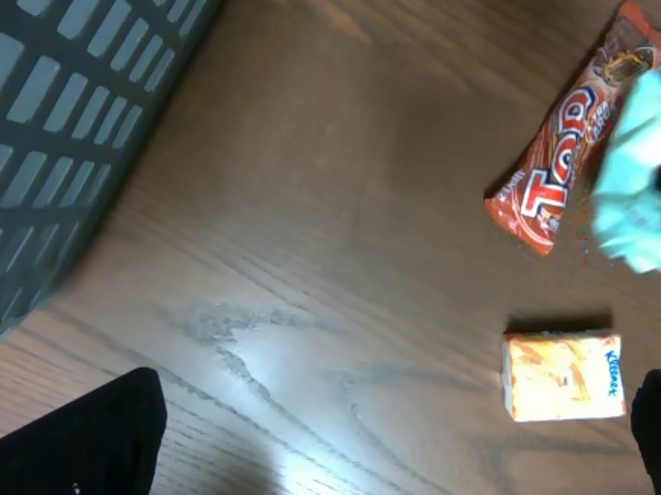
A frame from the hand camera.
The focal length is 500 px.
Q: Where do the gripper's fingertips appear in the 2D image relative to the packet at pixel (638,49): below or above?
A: below
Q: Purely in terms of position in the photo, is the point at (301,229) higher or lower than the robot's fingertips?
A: higher
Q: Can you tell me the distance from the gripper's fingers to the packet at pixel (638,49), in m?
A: 0.315
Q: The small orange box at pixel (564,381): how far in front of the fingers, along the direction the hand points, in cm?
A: 16.2
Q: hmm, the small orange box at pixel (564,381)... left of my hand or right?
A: right
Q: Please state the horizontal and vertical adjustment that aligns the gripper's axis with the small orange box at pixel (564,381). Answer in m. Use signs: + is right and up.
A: [0.104, -0.152]
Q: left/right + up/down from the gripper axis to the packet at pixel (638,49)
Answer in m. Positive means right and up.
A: [0.159, 0.033]
